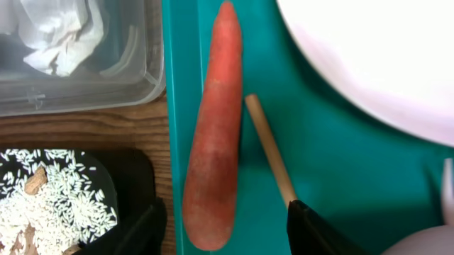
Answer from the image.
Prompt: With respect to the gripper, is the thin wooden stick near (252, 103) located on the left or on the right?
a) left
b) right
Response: b

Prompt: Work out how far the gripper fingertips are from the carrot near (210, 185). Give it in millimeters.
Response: 20 mm

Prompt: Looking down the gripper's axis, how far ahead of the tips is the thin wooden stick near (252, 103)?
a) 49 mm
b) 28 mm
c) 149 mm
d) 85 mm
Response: a

